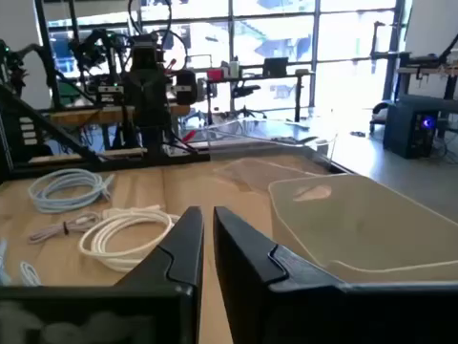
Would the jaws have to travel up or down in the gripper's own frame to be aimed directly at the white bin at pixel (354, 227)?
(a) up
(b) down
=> b
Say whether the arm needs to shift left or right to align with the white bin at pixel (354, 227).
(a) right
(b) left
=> a
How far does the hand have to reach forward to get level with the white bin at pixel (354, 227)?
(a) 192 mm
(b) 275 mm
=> b
